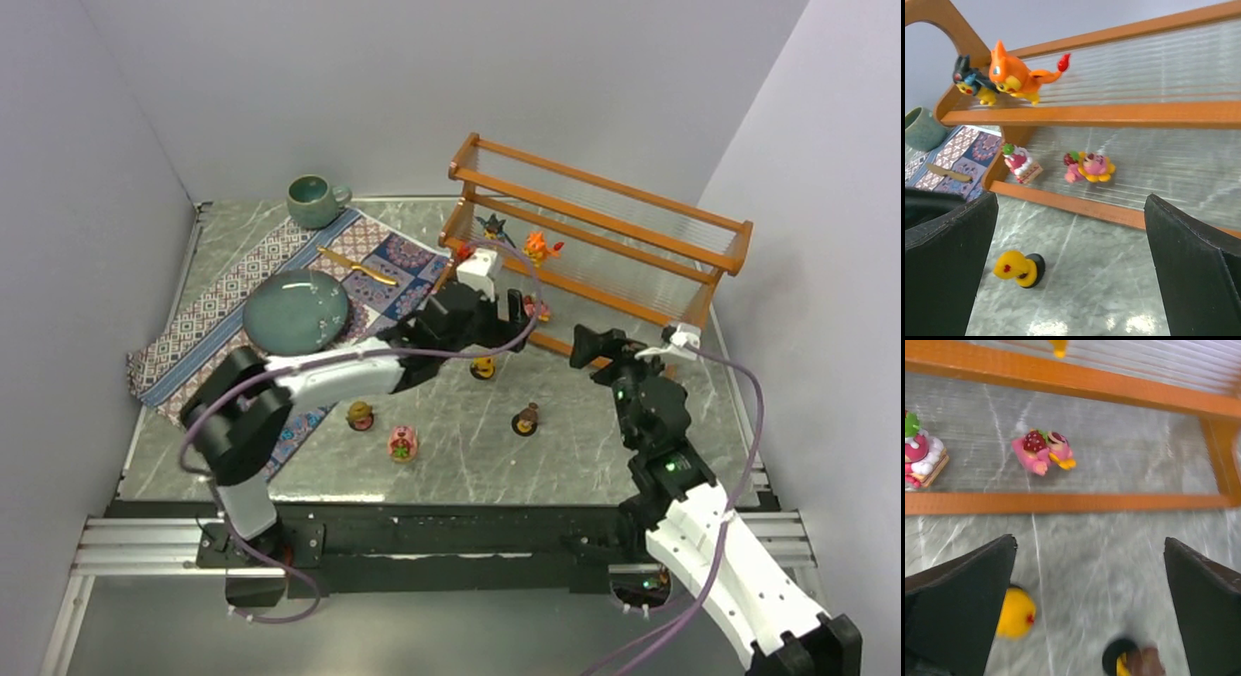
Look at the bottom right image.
[request] In the direction the gripper is pointing, how far off is the pink cake toy near (905, 445)?
Options: 8 cm | 4 cm | 18 cm
[reply] 8 cm
[request] Relative to the gripper, how far over to the left or right is the pink cake toy near (905, 445)?
Options: 14 cm to the left | 14 cm to the right
[reply] 14 cm to the left
